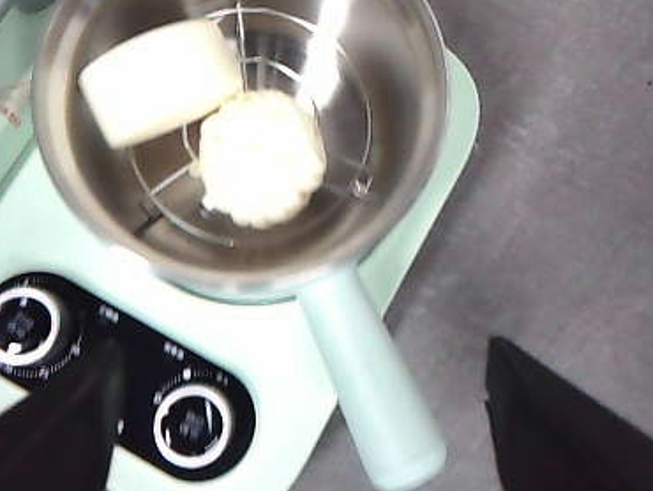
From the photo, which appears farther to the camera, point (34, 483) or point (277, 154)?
point (277, 154)

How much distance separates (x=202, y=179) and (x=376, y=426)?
4.72 inches

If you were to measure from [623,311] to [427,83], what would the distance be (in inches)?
8.10

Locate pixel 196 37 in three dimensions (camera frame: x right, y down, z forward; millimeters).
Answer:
(-51, -82, 308)

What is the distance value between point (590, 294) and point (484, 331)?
0.061 metres

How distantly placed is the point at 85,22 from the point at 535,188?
10.10 inches

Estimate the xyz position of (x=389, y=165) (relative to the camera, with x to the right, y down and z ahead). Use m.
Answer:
(0.026, -0.033, 0.322)

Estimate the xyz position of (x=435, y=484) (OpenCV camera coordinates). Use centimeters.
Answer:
(5.4, 12.0, 41.6)

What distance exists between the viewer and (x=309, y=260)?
11.30 inches

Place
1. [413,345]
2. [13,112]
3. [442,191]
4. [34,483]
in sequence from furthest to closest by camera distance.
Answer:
[413,345] > [442,191] > [13,112] > [34,483]

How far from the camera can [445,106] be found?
11.50 inches

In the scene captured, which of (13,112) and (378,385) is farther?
(13,112)

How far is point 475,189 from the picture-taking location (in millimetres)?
438

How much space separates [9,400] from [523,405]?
300 millimetres

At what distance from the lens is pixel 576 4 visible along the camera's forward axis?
456mm

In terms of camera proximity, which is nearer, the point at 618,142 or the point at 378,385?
the point at 378,385

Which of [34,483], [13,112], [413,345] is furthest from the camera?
[413,345]

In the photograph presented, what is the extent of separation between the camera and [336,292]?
0.305 m

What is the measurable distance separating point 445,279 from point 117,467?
0.189 meters

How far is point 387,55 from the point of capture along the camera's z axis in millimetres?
322

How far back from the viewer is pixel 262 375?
1.191ft

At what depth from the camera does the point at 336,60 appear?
1.142 feet

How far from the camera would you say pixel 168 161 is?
33.1cm
